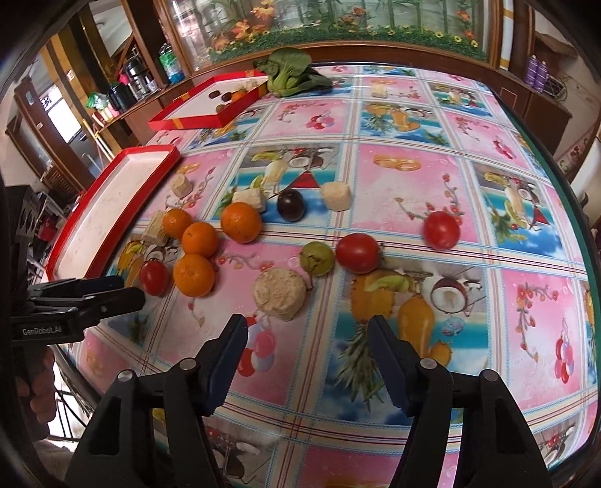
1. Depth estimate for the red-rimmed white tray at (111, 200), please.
It's about 295 millimetres away.
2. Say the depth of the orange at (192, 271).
The orange at (192, 271) sits about 168 millimetres away.
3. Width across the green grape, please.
I'd estimate 25 millimetres.
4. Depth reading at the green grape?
Roughly 161 millimetres.
